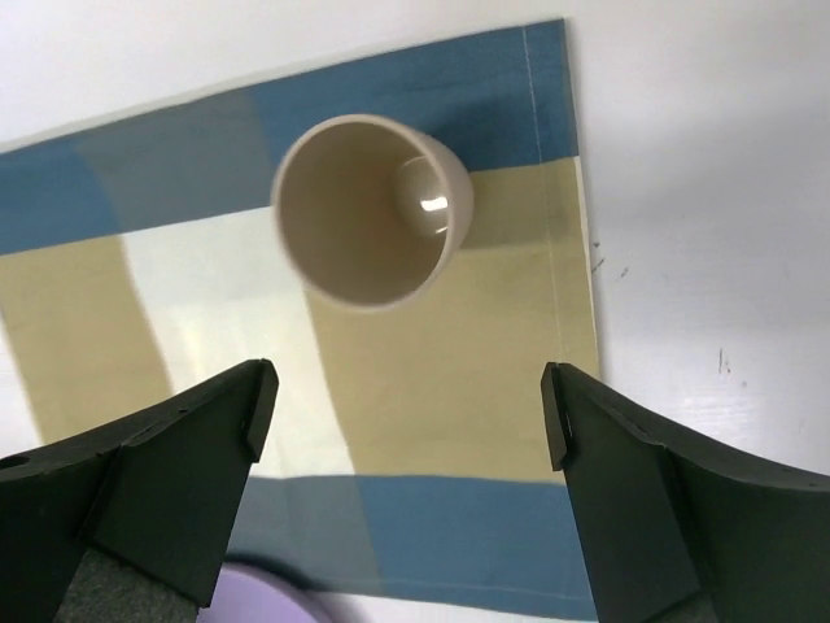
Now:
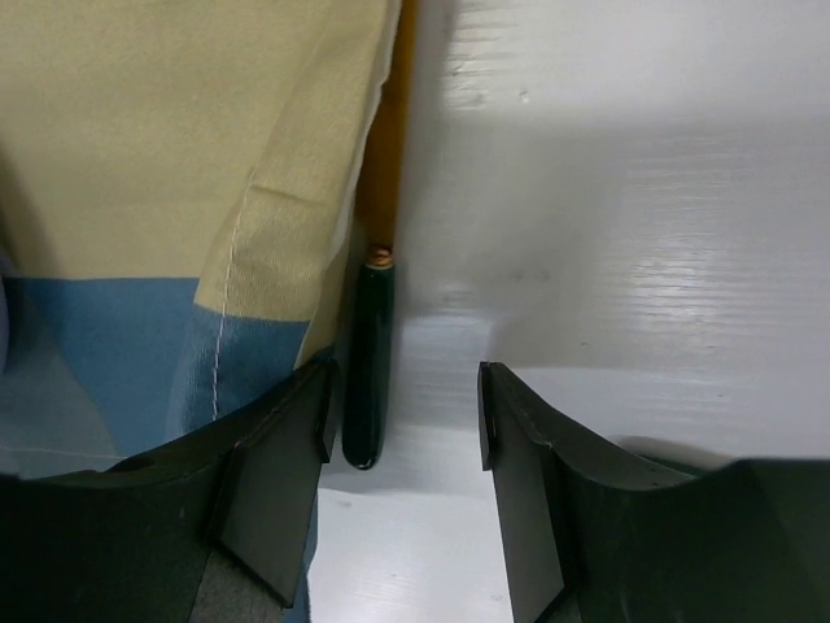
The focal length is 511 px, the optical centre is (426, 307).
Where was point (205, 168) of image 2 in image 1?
[478, 425]
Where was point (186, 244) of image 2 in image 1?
[460, 458]
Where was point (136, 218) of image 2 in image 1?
[436, 446]
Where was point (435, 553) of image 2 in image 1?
out of view
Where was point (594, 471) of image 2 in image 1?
on the gripper
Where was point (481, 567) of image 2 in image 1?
out of view
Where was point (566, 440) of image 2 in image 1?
on the gripper
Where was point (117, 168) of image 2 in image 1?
[432, 425]
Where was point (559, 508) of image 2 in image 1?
on the gripper
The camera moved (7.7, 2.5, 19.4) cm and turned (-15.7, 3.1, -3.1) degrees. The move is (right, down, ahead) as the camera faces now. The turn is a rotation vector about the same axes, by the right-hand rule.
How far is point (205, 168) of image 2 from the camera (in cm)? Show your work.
Same point in image 1: (478, 425)
Lens distortion: small
With the camera's turn undone = (478, 425) rotated by (15.7, -3.1, 3.1) degrees = (447, 285)
Disparity in x = 447 − 205 = 242 px
Pixels from centre = 447 − 426 = 21 px
Depth = (focal length × move right − pixels from centre × move ahead) ÷ disparity = (511 × 7.7 − 21 × 19.4) ÷ 242 = (3934.7 − 407.4) ÷ 242 = 3527.3 ÷ 242 = 14.6 cm
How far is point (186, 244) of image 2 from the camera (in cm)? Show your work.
Same point in image 1: (460, 458)
Lens distortion: small
With the camera's turn undone = (460, 458) rotated by (15.7, -3.1, 3.1) degrees = (427, 314)
Disparity in x = 427 − 186 = 241 px
Pixels from centre = 427 − 426 = 1 px
Depth = (focal length × move right − pixels from centre × move ahead) ÷ disparity = (511 × 7.7 − 1 × 19.4) ÷ 241 = (3934.7 − 19.4) ÷ 241 = 3915.3 ÷ 241 = 16.2 cm
